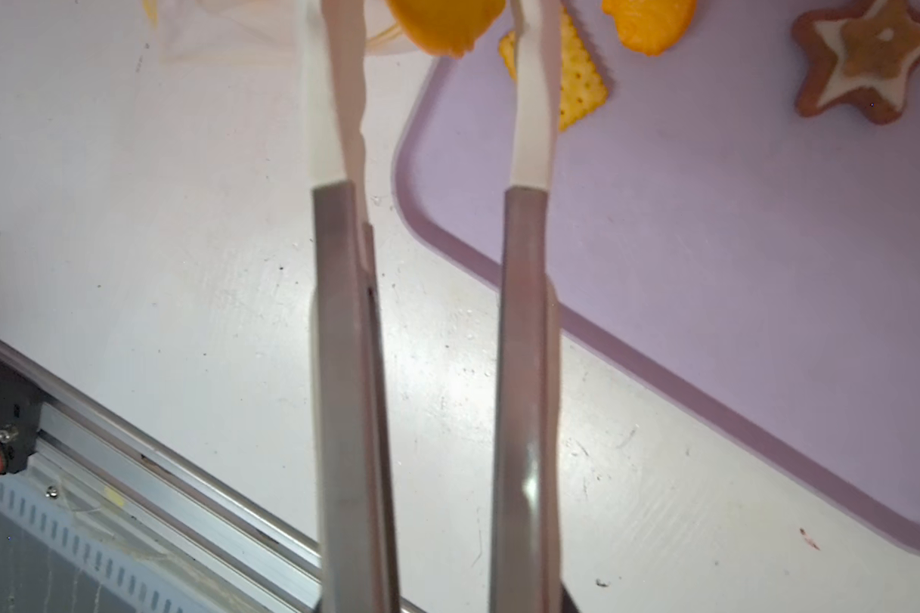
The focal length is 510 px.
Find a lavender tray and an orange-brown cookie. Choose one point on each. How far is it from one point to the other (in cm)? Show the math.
Lavender tray: pixel (778, 254), depth ≈ 22.6 cm
Orange-brown cookie: pixel (863, 43), depth ≈ 19.3 cm
Gap across the image ≈ 7.3 cm
Depth gap = 22.6 - 19.3 = 3.3 cm
Distance = √(gap across the image² + depth gap²) = √(7.3² + 3.3²) = 8.0 cm
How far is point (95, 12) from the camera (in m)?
0.299
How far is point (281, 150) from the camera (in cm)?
28.3
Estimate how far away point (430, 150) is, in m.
0.259
